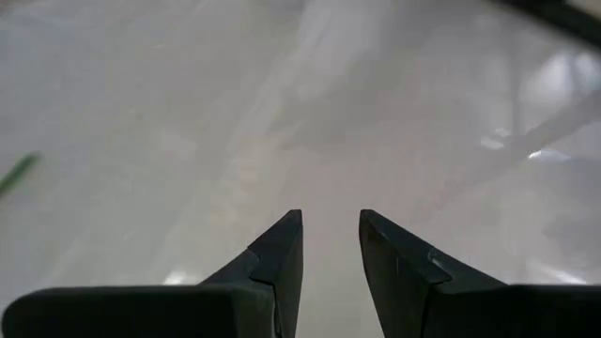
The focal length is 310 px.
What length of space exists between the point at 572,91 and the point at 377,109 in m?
0.317

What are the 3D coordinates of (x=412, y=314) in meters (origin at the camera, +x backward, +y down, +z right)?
(-0.066, 0.031, 0.024)

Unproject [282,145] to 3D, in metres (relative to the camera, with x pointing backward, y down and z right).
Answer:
(-0.262, -0.023, -0.018)

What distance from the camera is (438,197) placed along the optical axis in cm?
27.8

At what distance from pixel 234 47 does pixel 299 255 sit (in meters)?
0.267

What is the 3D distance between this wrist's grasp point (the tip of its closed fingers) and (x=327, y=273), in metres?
0.124

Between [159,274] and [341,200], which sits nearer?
[159,274]

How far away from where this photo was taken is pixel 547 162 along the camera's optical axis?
1.104ft

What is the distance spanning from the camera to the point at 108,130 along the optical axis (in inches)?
8.96

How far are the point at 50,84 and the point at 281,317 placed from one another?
0.894ft

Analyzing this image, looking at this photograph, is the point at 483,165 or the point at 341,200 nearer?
the point at 341,200

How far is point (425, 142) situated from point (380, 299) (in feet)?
0.827

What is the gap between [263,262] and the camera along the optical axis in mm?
68

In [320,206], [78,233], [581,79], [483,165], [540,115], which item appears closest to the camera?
[78,233]

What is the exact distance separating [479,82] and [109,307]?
434 mm

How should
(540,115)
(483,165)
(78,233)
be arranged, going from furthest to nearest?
(540,115) > (483,165) > (78,233)

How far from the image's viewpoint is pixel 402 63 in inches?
13.92

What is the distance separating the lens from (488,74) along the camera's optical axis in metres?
0.386

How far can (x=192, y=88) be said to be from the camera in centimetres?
26.5

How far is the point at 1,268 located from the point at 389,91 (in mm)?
338

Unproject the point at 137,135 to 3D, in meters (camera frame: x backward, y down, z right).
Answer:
(-0.232, -0.028, -0.127)

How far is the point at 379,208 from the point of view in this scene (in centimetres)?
25.7

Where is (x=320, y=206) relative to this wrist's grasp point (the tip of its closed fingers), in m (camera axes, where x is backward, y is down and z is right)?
(-0.135, 0.008, 0.004)

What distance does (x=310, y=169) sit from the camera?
0.258 meters

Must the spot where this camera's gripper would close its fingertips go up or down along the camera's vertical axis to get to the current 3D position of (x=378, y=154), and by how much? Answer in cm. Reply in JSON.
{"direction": "up", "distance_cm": 3.6}

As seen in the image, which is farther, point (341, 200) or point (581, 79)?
point (581, 79)

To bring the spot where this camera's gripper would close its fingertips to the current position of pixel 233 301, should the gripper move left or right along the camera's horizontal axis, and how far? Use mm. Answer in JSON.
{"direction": "left", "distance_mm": 18}
